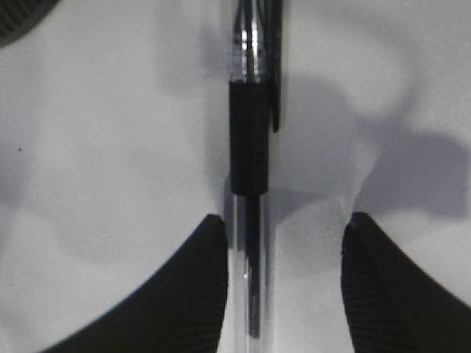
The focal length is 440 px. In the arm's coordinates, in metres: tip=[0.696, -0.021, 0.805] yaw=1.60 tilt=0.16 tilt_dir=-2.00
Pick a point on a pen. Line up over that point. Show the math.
Pen: at (250, 115)
Going straight down, the gripper lands at: (283, 216)
Gap right in the picture ≈ -0.008 m
Gap up in the picture ≈ 0.031 m
Picture right, in the arm's axes = (cos(yaw), sin(yaw)) = (cos(1.60), sin(1.60)) = (-0.029, 1.000)
Picture up, in the arm's axes = (-sin(yaw), cos(yaw)) = (-1.000, -0.029)
Move = gap right × picture right + gap up × picture up = -0.008 × (-0.029, 1.000) + 0.031 × (-1.000, -0.029) = (-0.031, -0.009) m
New position = tip + move = (0.696, -0.021) + (-0.031, -0.009) = (0.665, -0.030) m
Length of the move = √((-0.031)² + (-0.009)²) = 0.032 m
Lined up to begin with (within 0.02 m)? 0.032 ≥ 0.02, so no
